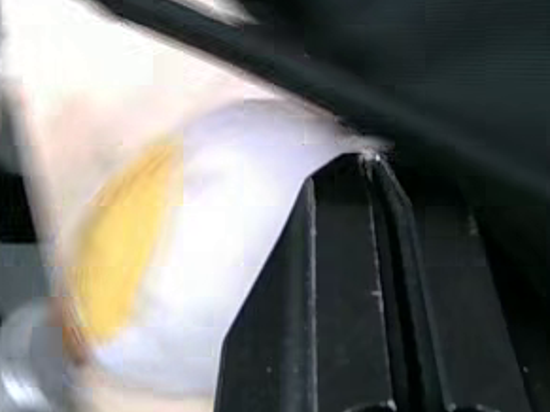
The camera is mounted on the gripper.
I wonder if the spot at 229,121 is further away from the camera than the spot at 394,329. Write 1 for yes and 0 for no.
1
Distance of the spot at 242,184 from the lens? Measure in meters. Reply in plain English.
It's 0.102 meters away.
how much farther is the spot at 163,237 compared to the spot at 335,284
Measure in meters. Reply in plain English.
About 0.037 meters.
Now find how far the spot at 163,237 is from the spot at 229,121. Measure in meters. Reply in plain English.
Somewhere around 0.020 meters.
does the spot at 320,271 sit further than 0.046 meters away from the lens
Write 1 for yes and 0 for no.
1
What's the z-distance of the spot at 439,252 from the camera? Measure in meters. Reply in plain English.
Its depth is about 0.070 meters.
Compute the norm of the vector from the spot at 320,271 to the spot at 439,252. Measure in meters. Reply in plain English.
~0.012 meters
